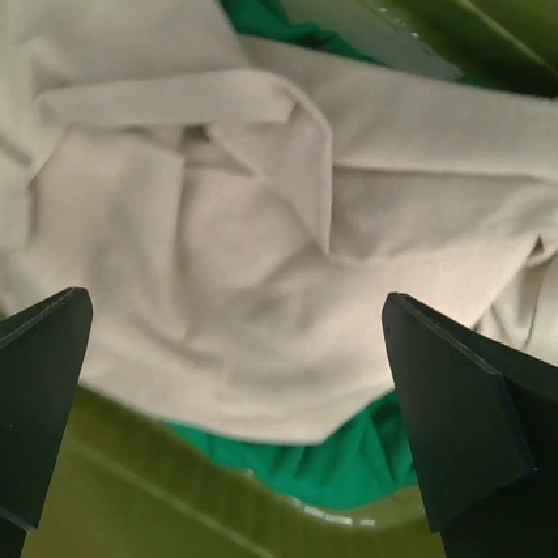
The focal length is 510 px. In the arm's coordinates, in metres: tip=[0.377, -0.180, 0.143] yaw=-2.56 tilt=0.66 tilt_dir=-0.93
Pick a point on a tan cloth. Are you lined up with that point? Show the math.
Tan cloth: pixel (52, 103)
Where the gripper would land, going straight down: (240, 265)
Offset right in the image ≈ -0.065 m
Offset up in the image ≈ 0.059 m
Image right, in the arm's axes = (cos(yaw), sin(yaw)) = (cos(-2.56), sin(-2.56)) = (-0.836, -0.549)
Image up, in the arm's axes = (-sin(yaw), cos(yaw)) = (0.549, -0.836)
Move = offset right × image right + offset up × image up = -0.065 × (-0.836, -0.549) + 0.059 × (0.549, -0.836) = (0.087, -0.014) m
New position = tip + move = (0.377, -0.180) + (0.087, -0.014) = (0.464, -0.194) m
Length of the move = √(0.087² + (-0.014)²) = 0.088 m
Lined up (within 0.02 m)? 0.088 ≥ 0.02, so no
